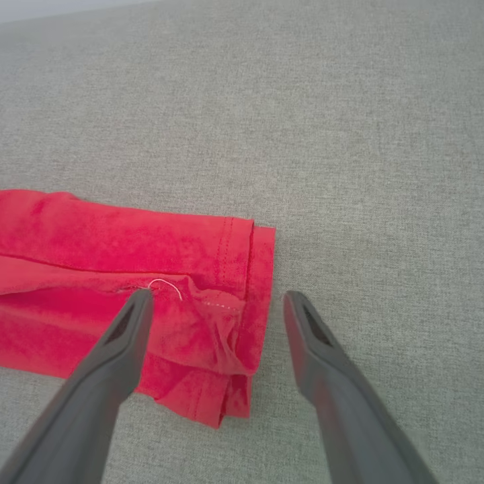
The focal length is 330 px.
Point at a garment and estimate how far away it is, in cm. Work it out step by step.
Location: (3, 271)
Edges: (5, 366), (32, 190)
Size in the image = √((32 − 5)² + (366 − 190)²) = 178 px
True size ≈ 11.7 cm
Depth = focal length × true size / size in the image = 330 × 11.7 / 178 = 21.7 cm
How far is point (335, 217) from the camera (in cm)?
20.6
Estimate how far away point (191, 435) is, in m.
0.180
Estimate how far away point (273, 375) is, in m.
0.181
